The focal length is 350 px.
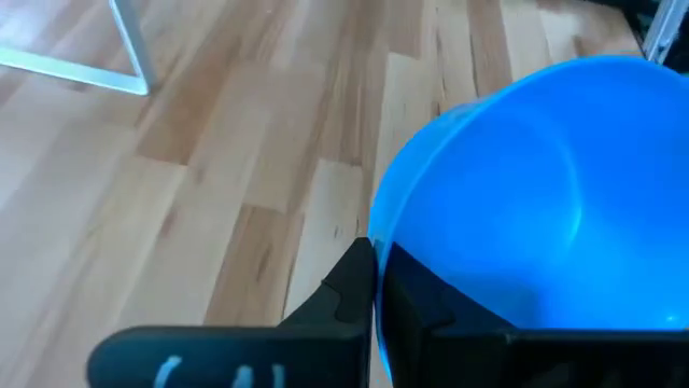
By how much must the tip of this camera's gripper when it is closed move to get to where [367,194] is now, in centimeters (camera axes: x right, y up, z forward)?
(0.4, 2.2, 13.1)

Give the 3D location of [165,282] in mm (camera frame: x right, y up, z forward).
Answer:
(-99, -46, 190)

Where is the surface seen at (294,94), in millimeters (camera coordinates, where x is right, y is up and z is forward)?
(-41, 81, 272)

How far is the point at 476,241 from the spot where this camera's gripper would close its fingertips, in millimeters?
47

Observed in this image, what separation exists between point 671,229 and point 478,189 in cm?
7.1

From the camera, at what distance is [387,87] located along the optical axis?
296 mm

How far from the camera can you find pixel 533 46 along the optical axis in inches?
14.45

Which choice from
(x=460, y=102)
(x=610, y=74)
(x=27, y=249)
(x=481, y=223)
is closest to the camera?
(x=610, y=74)

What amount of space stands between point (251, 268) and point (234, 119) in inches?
4.41

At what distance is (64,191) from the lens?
0.666ft

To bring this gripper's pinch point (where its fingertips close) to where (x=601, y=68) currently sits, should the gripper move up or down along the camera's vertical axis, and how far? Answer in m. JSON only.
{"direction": "up", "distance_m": 0.055}

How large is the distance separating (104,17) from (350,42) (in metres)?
0.199

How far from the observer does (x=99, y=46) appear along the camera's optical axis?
260 mm

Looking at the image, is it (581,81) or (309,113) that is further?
(309,113)

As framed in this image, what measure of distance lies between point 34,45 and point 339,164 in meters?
0.235

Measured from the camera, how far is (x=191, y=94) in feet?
0.834

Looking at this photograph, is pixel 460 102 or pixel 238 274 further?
pixel 460 102

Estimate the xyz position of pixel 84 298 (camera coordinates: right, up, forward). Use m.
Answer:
(-0.136, -0.052, 0.179)

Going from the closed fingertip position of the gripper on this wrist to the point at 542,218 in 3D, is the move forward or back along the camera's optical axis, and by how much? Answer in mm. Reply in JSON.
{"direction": "forward", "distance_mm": 27}

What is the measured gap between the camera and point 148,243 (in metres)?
0.198

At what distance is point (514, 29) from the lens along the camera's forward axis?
37.6 centimetres

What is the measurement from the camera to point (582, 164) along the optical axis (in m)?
0.129

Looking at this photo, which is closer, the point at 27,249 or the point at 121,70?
the point at 27,249

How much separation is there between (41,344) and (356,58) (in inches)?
11.18

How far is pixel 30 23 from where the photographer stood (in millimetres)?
258

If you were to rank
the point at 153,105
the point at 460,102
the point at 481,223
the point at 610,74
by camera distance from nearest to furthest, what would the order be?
the point at 610,74 < the point at 481,223 < the point at 153,105 < the point at 460,102

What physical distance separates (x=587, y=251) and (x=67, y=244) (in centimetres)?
25.6
